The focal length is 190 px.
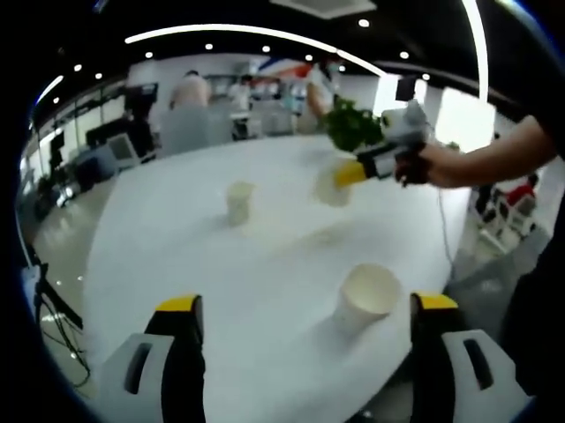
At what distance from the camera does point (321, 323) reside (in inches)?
9.73

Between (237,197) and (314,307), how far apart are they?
0.261 m

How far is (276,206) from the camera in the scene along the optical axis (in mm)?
493

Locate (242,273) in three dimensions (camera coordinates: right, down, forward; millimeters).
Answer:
(-105, 100, 309)

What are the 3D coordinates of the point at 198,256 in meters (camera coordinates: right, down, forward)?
(-0.203, 0.078, 0.322)

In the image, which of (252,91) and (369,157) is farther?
(252,91)

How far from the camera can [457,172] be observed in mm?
220

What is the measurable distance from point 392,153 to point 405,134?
0.042 metres

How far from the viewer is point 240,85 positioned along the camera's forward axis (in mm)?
3626

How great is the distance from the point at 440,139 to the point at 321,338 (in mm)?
5509

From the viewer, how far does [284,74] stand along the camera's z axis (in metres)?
4.220

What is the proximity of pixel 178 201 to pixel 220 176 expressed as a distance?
19.3 cm

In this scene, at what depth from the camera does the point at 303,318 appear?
9.95 inches

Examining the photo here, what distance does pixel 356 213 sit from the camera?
0.505m

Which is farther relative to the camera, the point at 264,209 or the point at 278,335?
the point at 264,209

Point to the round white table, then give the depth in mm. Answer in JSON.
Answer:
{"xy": [177, 264], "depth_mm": 296}

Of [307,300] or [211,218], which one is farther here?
[211,218]

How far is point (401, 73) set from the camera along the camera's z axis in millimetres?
3623

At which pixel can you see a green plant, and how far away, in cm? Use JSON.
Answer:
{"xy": [351, 125], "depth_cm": 68.1}
